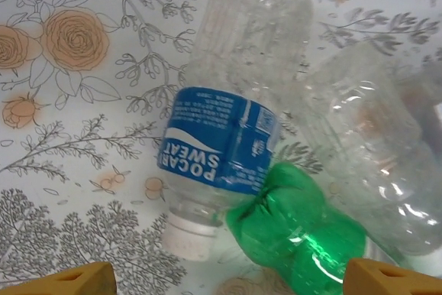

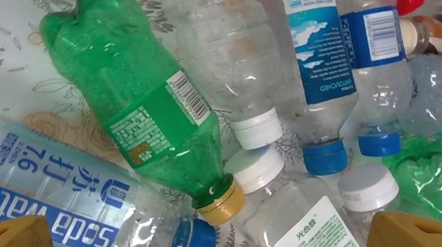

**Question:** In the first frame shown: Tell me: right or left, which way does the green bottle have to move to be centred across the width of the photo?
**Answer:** left

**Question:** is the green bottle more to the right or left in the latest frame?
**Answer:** left

